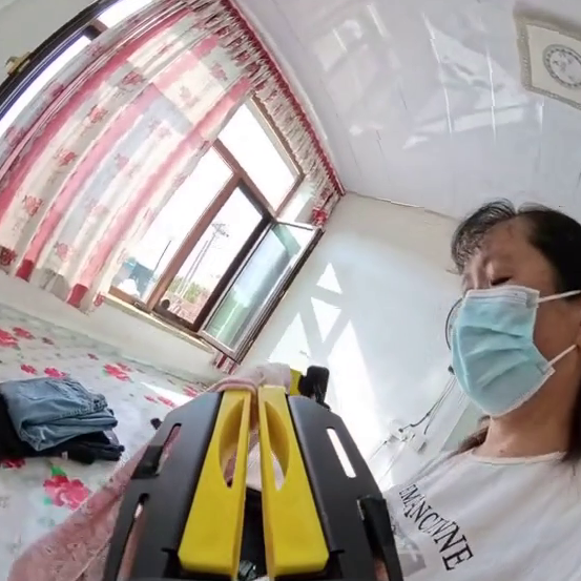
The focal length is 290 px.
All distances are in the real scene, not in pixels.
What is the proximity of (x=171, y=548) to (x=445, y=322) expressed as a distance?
107.41 inches

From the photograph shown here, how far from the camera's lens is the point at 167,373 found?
2.358 m

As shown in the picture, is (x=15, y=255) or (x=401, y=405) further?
(x=401, y=405)

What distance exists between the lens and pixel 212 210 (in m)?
2.633

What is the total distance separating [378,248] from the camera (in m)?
3.021

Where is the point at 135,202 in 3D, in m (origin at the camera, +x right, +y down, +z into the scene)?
(-0.980, -0.634, 1.789)

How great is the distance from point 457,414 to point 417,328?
31.64 inches

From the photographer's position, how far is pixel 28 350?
3.534 ft

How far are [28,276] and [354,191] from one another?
3.324 m

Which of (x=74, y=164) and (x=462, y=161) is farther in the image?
(x=462, y=161)

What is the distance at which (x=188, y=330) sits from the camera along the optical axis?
270.7cm

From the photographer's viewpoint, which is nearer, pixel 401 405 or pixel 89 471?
pixel 89 471

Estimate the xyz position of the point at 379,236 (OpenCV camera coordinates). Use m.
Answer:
(0.923, -0.587, 3.091)

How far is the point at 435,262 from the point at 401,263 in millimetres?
325

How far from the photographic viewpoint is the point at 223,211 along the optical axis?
2.795 m

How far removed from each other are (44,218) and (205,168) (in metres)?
1.412

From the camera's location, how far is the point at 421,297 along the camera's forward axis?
2.600 metres

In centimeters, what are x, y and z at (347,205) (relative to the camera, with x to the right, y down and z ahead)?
(65.9, -101.2, 348.0)

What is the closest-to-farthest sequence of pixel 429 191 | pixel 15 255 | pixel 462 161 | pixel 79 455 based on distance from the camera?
pixel 79 455 < pixel 15 255 < pixel 462 161 < pixel 429 191

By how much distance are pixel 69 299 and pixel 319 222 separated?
2.631m

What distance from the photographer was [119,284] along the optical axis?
2.079 m

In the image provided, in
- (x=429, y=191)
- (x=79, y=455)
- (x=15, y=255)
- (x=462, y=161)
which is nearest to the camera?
(x=79, y=455)

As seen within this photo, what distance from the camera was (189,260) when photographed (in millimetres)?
2647
